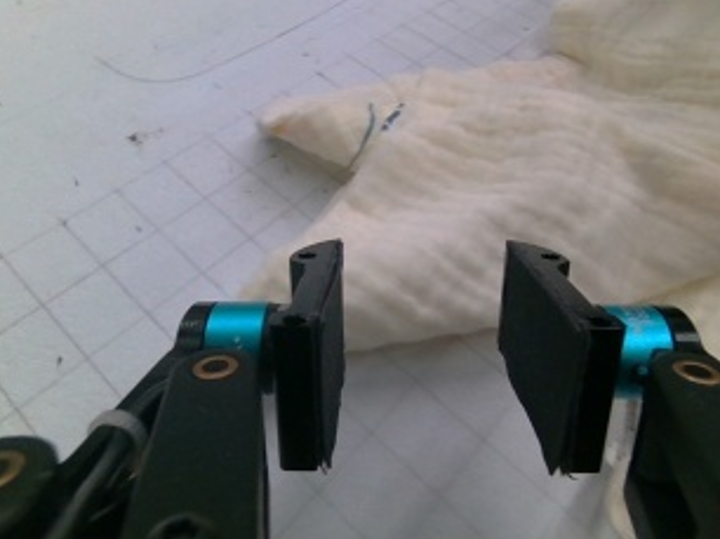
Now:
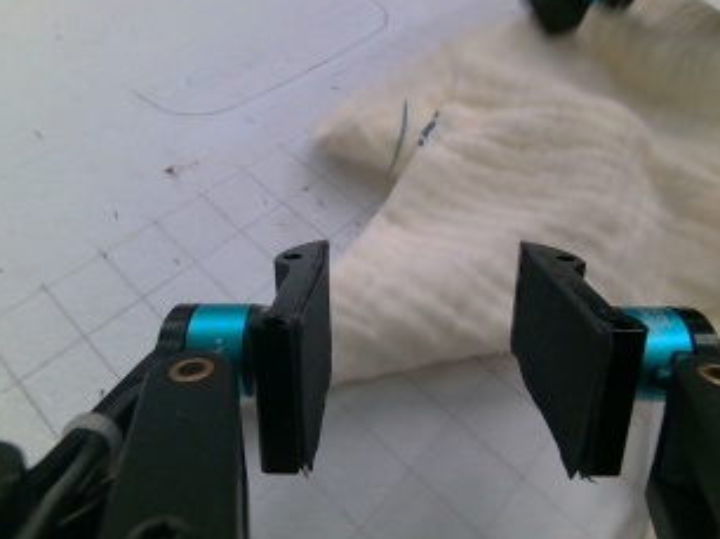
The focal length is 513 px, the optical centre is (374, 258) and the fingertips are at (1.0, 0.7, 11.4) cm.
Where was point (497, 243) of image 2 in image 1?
[463, 225]
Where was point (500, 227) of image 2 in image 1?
[465, 209]
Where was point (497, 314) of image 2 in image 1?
[461, 299]
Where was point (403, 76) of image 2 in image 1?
[377, 43]
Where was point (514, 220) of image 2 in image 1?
[480, 202]
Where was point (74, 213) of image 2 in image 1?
[33, 181]
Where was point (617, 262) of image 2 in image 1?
[585, 243]
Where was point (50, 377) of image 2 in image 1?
[7, 346]
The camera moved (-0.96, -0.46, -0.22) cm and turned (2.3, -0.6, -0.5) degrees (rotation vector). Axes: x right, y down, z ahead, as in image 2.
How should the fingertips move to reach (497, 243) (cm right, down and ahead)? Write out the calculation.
In image 1: (463, 225)
Lens distortion: small
Without the rotation = (463, 225) rotated by (-2.3, 0.6, 0.5) degrees = (469, 246)
Shift in x = 469 - 497 = -28 px
Pixels from centre = 469 - 374 = 95 px
Depth = (focal length × move right - pixels from centre × move ahead) / shift = (513 × (-0.96) - 95 × (-0.22)) / (-28) = (-492.48 - (-20.9)) / (-28) = -471.58 / (-28) = 16.8 cm
Right of the camera = (x - centre x) × depth / focal length = (497 - 374) × 16.8 / 513 = 4.0 cm
Down from the camera = (y - centre y) × depth / focal length = (243 - 258) × 16.8 / 513 = -0.5 cm
From the fingertips = (right, down, depth) - fingertips = (4.0, -0.5, 16.8) - (1.0, 0.7, 11.4) = (3.0, -1.2, 5.4) cm
Would closing now pinch that exact spot? no
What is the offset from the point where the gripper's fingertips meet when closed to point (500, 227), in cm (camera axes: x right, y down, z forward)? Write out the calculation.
In image 1: (465, 209)
Lens distortion: small
Without the rotation = (465, 209) rotated by (-2.3, 0.6, 0.5) degrees = (471, 230)
Shift in x = 471 - 500 = -29 px
Pixels from centre = 471 - 374 = 97 px
Depth = (focal length × move right - pixels from centre × move ahead) / shift = (513 × (-0.96) - 97 × (-0.22)) / (-29) = (-492.48 - (-21.34)) / (-29) = -471.14 / (-29) = 16.2 cm
Right of the camera = (x - centre x) × depth / focal length = (500 - 374) × 16.2 / 513 = 4.0 cm
Down from the camera = (y - centre y) × depth / focal length = (227 - 258) × 16.2 / 513 = -1.0 cm
From the fingertips = (right, down, depth) - fingertips = (4.0, -1.0, 16.2) - (1.0, 0.7, 11.4) = (3.0, -1.7, 4.8) cm
Would closing now pinch that exact spot? no
